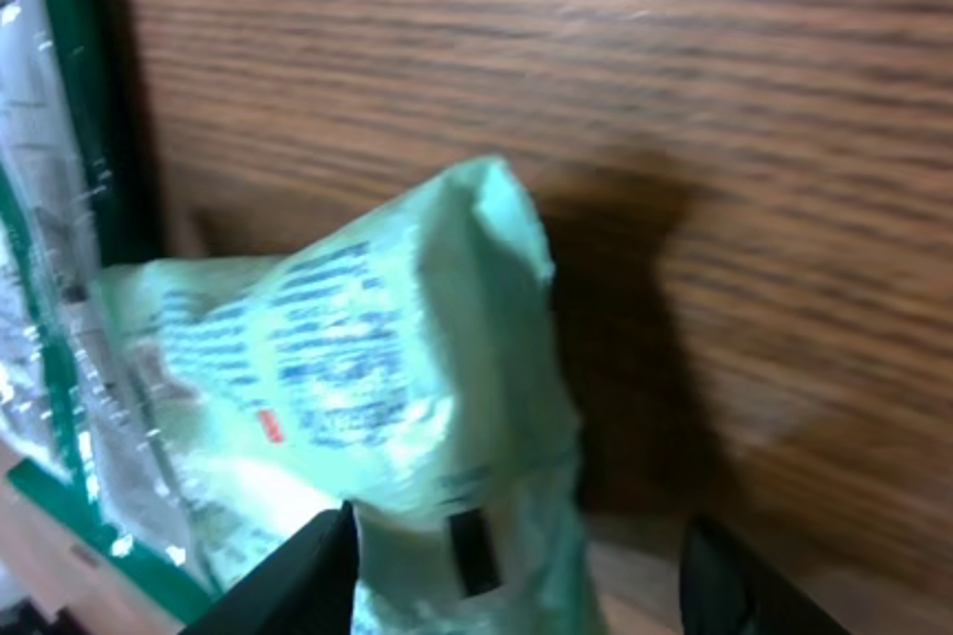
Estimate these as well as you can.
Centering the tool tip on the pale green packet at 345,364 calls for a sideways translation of 0.022m left.
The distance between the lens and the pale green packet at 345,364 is 0.090m.
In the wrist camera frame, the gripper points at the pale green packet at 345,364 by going up.
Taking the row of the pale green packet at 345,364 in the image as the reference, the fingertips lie below it.
